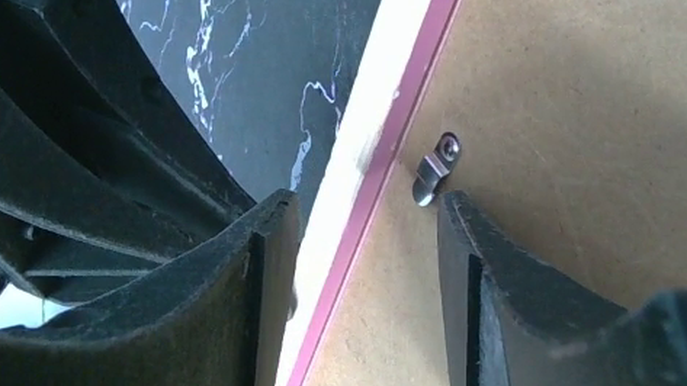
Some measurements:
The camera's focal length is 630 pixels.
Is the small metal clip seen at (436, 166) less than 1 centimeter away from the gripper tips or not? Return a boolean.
False
